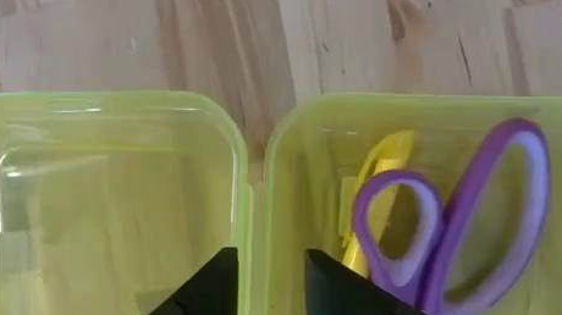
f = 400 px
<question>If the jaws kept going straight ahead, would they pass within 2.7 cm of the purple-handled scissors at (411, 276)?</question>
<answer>no</answer>
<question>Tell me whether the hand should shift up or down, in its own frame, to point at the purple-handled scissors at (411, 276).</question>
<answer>The gripper should go down.</answer>
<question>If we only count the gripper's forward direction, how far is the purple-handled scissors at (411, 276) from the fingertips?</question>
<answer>The purple-handled scissors at (411, 276) is 4.1 cm ahead.</answer>
